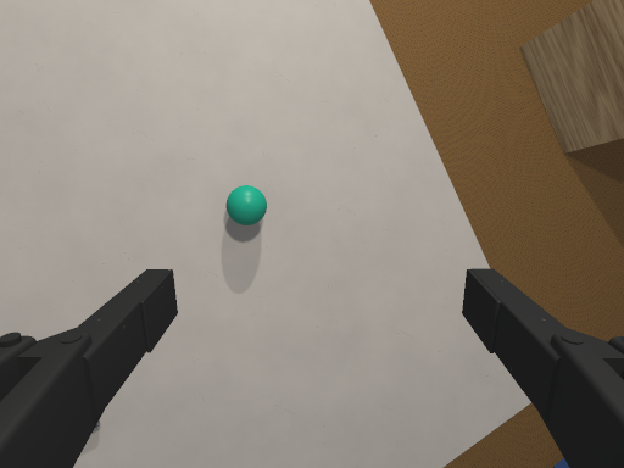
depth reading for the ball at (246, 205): 15.2 inches
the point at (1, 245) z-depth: 14.6 inches
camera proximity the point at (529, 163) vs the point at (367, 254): The point at (367, 254)
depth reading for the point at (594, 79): 49.7 inches
